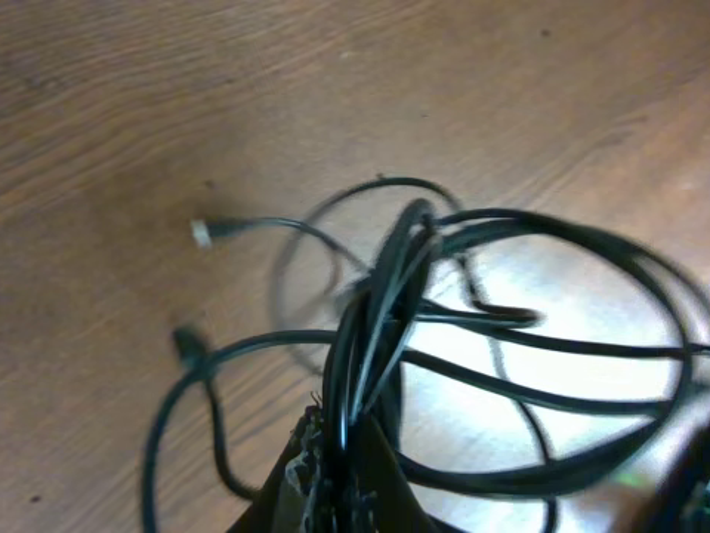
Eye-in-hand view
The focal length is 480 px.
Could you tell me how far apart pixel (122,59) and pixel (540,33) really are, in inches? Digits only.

13

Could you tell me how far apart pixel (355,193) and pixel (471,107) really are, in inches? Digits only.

5

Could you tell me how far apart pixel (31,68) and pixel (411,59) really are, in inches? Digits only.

9

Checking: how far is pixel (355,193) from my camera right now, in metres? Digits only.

0.31

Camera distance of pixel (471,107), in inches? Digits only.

14

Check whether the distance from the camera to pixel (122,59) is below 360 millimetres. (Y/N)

Y

